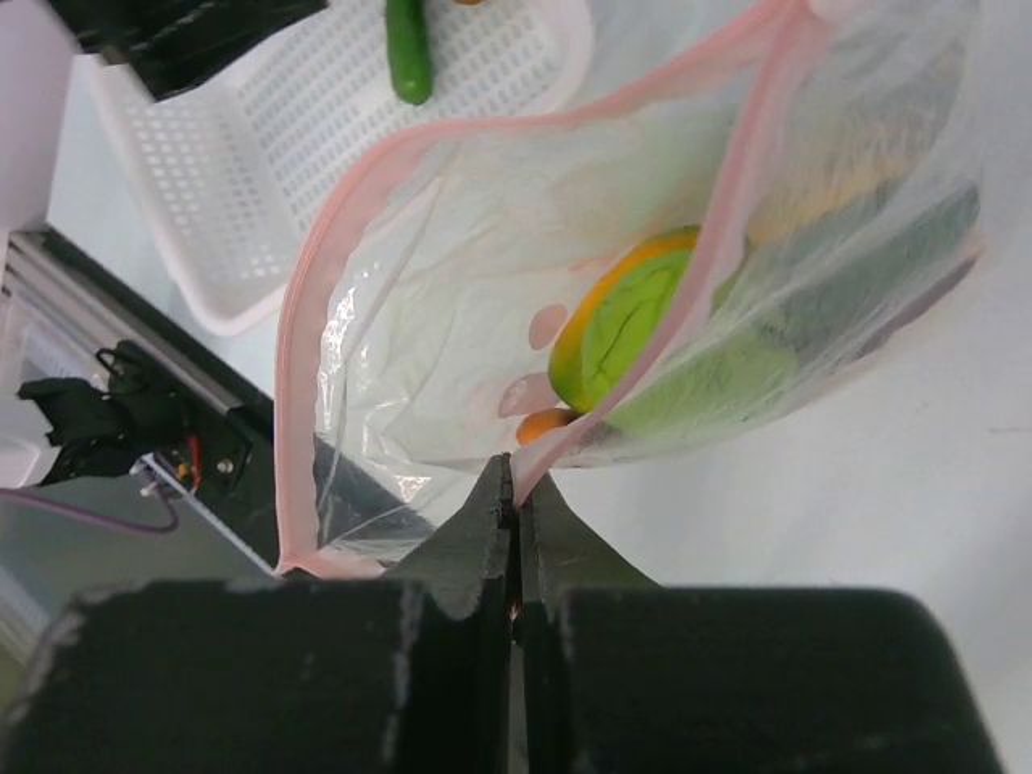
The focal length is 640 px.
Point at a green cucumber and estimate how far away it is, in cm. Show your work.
Position in the image: (410, 63)
Endpoints: (387, 54), (428, 48)
Size in pixels = √((428 − 387)² + (54 − 48)²) = 41 px
Physical size ≈ 2.9 cm
Depth = focal length × physical size / size in pixels = 640 × 2.9 / 41 = 45.3 cm
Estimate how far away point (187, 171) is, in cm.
49.8
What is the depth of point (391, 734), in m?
0.03
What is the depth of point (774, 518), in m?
0.42
